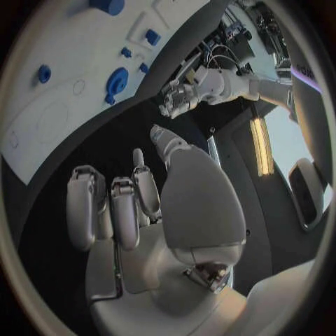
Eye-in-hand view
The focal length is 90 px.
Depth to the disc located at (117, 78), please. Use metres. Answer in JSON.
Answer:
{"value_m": 0.154}
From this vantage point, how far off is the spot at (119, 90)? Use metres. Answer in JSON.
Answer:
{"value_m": 0.184}
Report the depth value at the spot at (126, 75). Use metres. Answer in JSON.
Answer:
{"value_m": 0.170}
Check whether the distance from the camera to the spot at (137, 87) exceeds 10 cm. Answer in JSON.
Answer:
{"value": true}
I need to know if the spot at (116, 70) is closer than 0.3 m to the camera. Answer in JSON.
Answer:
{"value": true}
